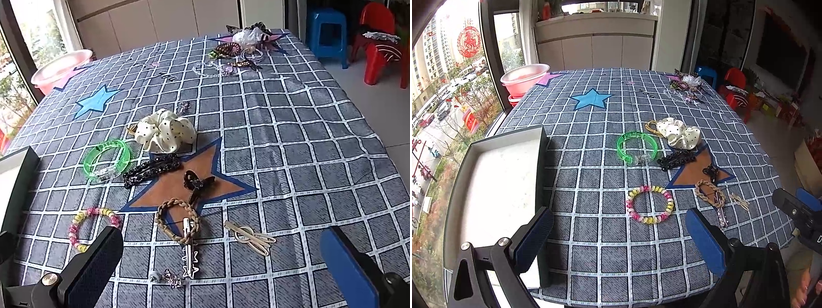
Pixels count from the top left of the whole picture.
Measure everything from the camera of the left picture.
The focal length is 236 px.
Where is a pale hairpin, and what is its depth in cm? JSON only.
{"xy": [250, 237], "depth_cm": 22.8}
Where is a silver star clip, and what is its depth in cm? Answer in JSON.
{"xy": [189, 253], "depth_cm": 21.9}
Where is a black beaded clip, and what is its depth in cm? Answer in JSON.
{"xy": [151, 170], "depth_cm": 29.6}
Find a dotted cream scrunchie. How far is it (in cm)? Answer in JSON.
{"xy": [165, 131], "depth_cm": 29.1}
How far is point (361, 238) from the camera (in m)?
0.209
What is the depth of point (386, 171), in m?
0.252
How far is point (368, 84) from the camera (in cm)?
135.8
